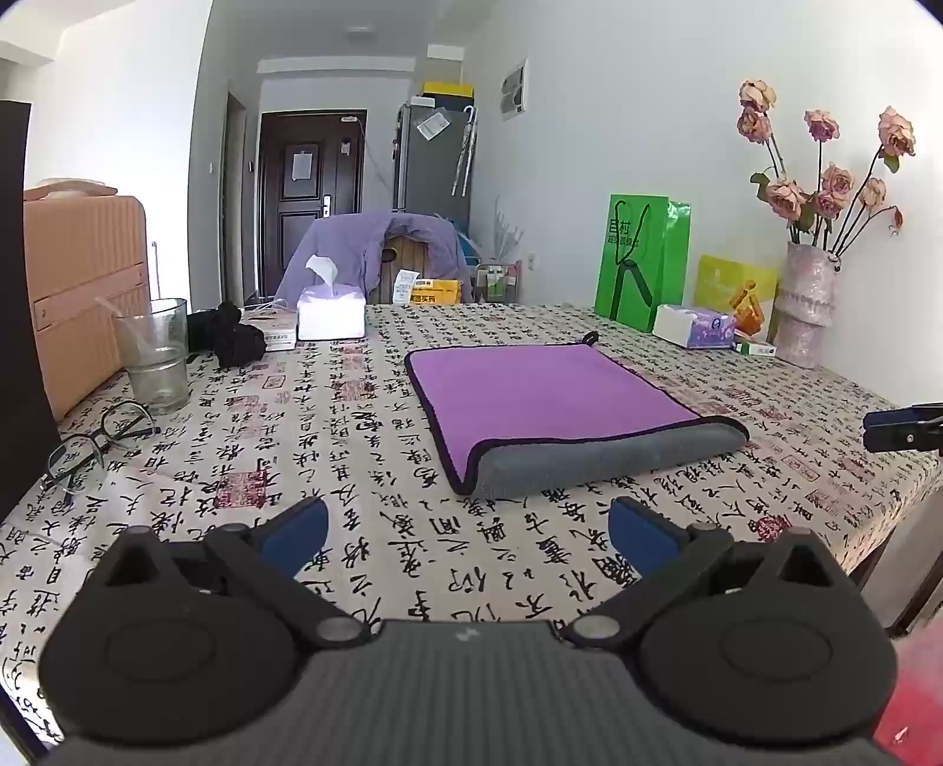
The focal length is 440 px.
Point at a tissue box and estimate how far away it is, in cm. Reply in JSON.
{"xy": [329, 314], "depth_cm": 62.1}
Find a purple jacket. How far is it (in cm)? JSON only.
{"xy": [352, 240], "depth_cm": 119.6}
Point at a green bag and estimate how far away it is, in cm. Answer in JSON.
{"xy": [643, 267], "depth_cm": 80.8}
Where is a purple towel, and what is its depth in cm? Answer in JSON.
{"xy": [486, 397], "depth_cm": 46.4}
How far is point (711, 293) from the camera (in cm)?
91.3
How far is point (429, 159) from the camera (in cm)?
300.6
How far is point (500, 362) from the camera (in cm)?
56.7
